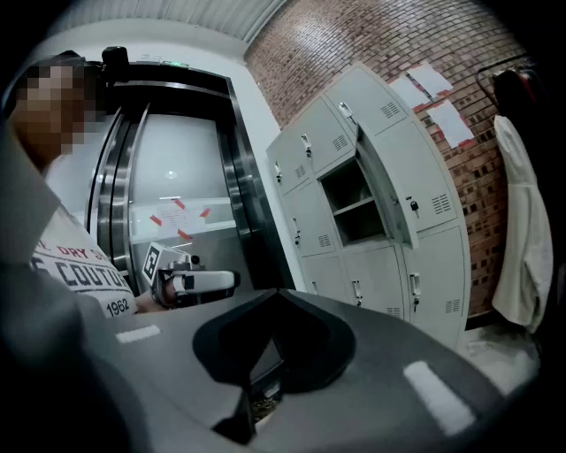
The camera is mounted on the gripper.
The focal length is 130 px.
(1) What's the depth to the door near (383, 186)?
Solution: around 0.405m
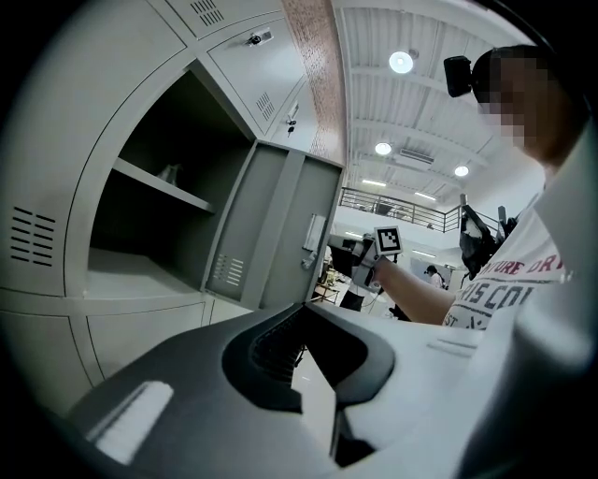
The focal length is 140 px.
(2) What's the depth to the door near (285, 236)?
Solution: around 0.333m
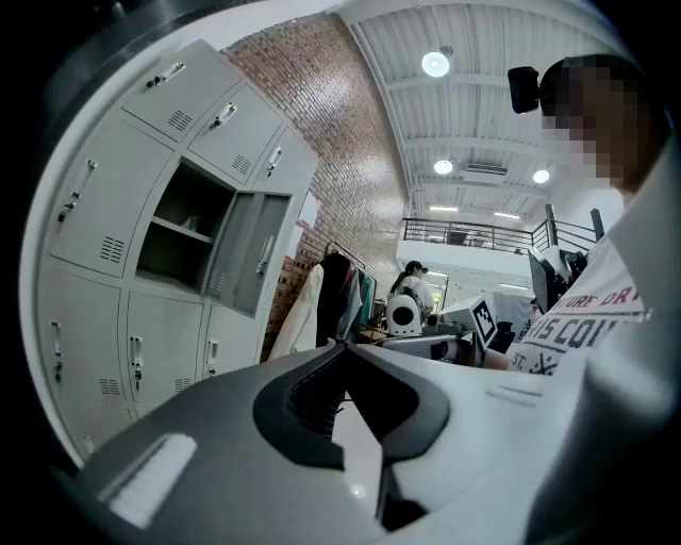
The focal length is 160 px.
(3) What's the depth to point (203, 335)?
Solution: around 0.475m
